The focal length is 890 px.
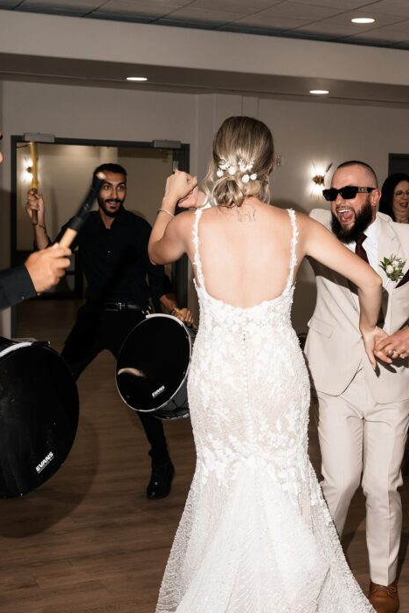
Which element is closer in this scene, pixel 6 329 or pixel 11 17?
pixel 11 17

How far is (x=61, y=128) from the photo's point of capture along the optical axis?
10.1 metres

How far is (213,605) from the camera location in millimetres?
2841

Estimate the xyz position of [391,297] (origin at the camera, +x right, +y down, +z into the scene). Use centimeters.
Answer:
(72, -4, 340)

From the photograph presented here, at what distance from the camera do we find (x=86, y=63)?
8075 mm

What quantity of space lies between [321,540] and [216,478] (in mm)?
413

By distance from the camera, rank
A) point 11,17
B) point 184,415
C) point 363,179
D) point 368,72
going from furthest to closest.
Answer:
point 368,72 → point 11,17 → point 184,415 → point 363,179

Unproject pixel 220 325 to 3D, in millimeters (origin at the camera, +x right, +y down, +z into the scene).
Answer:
(52, 60, 2866)

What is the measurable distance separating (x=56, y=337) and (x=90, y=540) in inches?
325

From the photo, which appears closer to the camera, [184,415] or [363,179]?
[363,179]

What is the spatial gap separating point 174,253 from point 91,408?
5.21m

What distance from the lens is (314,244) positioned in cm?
288

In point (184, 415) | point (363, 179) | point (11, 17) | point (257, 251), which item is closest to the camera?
point (257, 251)

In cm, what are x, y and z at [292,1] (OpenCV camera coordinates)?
(71, -249, 715)

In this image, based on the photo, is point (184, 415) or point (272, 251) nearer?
point (272, 251)

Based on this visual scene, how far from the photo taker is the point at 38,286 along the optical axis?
2.34 metres

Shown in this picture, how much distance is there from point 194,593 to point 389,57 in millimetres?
7307

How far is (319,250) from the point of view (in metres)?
2.89

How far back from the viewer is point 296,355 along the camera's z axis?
2923mm

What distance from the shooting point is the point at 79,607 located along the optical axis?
3.79m

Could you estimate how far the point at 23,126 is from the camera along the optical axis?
9955 millimetres

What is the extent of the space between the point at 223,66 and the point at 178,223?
5.85 meters

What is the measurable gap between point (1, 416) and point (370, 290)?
4.30 ft
